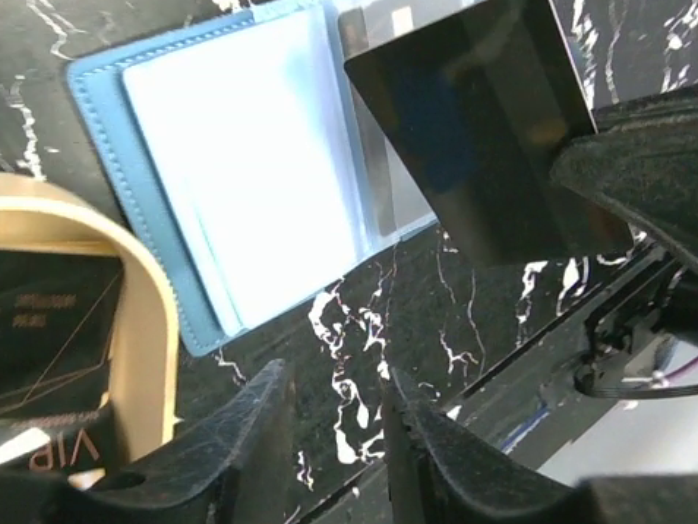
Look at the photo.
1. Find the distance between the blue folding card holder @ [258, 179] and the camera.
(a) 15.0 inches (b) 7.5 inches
(b)
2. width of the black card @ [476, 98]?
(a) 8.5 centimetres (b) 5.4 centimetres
(b)
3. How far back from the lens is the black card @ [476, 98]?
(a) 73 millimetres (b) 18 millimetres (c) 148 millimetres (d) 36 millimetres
(c)
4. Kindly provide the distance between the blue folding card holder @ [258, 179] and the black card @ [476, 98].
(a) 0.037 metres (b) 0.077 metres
(b)
